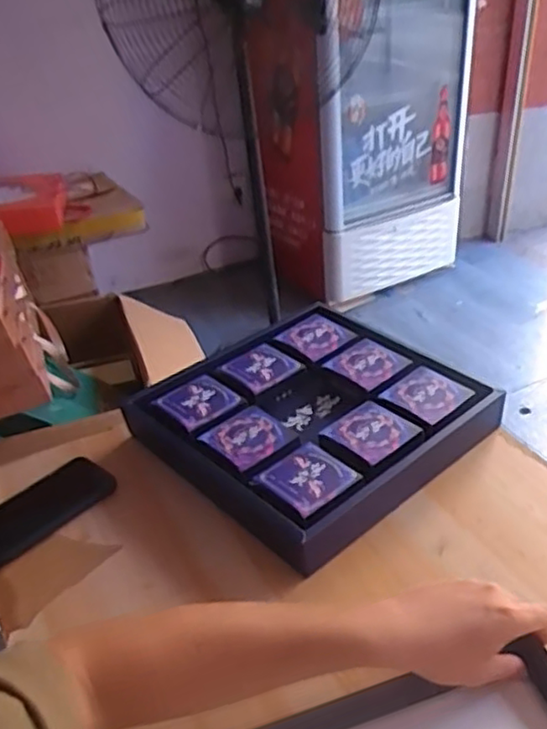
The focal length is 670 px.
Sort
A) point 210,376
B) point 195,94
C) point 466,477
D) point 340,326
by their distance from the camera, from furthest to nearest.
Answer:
point 195,94 > point 340,326 > point 210,376 > point 466,477

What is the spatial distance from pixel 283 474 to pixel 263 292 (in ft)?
7.252

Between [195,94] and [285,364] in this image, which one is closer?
[285,364]

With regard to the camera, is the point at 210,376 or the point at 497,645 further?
the point at 210,376

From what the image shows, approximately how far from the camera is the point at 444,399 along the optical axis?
81.4cm

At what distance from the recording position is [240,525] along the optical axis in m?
0.767

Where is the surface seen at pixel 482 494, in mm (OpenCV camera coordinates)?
(242, 151, 743)

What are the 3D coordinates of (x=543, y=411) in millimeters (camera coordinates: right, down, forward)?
(923, 163, 2213)

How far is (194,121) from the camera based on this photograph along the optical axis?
6.420 feet

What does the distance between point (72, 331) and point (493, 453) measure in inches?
54.43

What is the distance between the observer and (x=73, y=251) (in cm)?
226.4

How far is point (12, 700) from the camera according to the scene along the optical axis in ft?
1.301

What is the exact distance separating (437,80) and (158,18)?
135.2 cm

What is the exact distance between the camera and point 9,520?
772mm

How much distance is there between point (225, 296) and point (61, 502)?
219.9cm

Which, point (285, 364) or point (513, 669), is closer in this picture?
point (513, 669)

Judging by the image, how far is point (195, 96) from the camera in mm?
1900

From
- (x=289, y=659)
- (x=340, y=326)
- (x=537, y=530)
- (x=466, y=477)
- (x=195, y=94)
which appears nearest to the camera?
(x=289, y=659)

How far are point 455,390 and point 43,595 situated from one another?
52.6cm

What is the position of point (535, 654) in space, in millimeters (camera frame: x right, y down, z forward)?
(233, 258, 552)

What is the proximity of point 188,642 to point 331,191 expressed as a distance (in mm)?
2269

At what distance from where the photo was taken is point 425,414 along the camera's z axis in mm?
796

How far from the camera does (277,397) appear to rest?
2.919 feet
